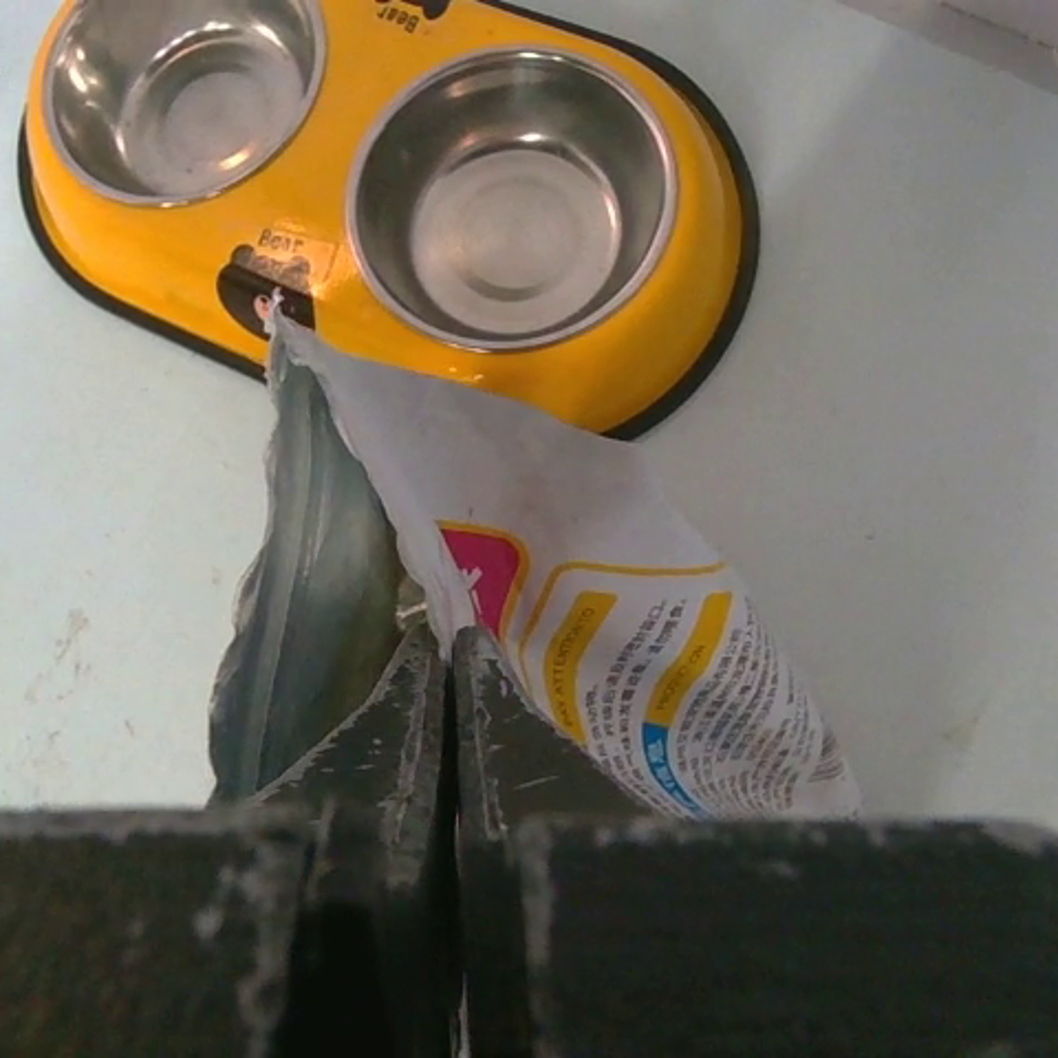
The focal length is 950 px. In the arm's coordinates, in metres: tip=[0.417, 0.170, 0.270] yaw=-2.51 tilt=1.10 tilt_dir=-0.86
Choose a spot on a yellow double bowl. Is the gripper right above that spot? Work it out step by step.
Yellow double bowl: at (428, 170)
Going straight down, the gripper lands at: (557, 702)
Offset right in the image ≈ -0.048 m
Offset up in the image ≈ 0.239 m
Image right, in the arm's axes = (cos(yaw), sin(yaw)) = (cos(-2.51), sin(-2.51)) = (-0.807, -0.590)
Image up, in the arm's axes = (-sin(yaw), cos(yaw)) = (0.590, -0.807)
Move = offset right × image right + offset up × image up = -0.048 × (-0.807, -0.590) + 0.239 × (0.590, -0.807) = (0.180, -0.165) m
New position = tip + move = (0.417, 0.170) + (0.180, -0.165) = (0.597, 0.005) m
Distance to move = √(0.180² + (-0.165)²) = 0.244 m
Lined up (within 0.02 m)? 0.244 ≥ 0.02, so no
